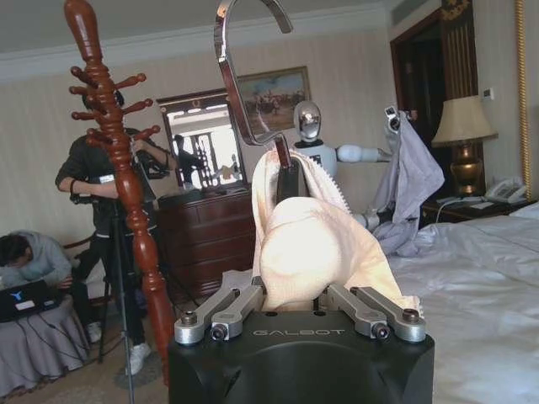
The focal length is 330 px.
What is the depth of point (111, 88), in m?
1.091
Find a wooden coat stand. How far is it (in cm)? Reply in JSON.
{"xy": [111, 138], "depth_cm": 109.9}
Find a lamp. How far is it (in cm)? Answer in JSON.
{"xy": [465, 126], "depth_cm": 234.1}
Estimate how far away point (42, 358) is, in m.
2.135
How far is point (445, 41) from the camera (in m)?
2.733
